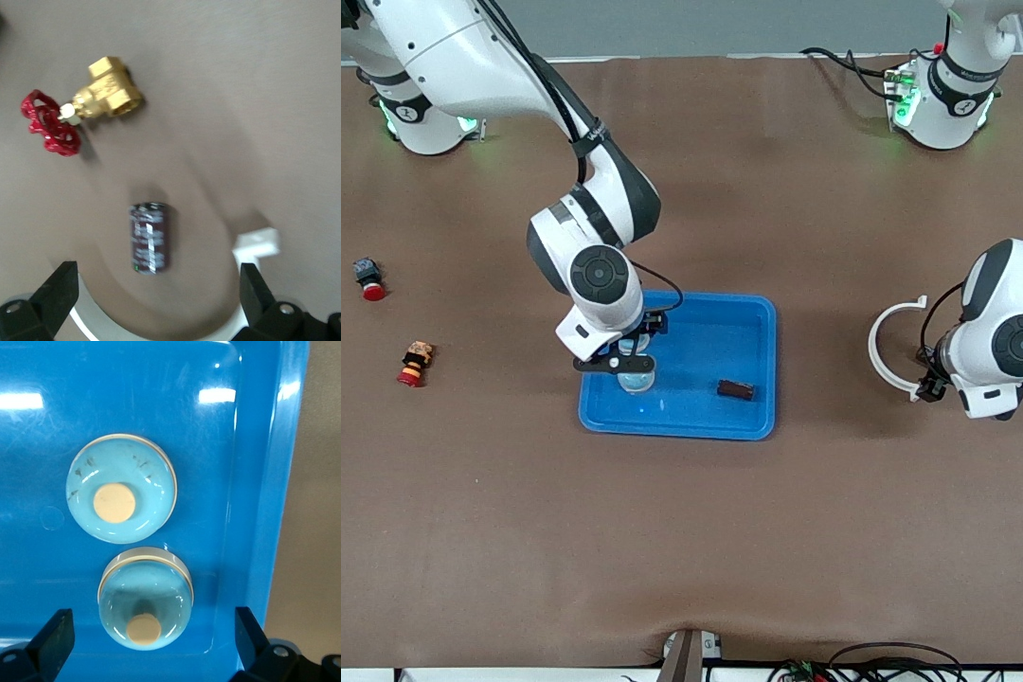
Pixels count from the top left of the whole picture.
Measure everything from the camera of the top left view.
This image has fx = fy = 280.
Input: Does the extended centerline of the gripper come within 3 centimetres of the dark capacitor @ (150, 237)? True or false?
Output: true
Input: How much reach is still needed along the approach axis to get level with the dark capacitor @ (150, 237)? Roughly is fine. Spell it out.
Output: three centimetres
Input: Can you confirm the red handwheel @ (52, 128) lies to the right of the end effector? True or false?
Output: false
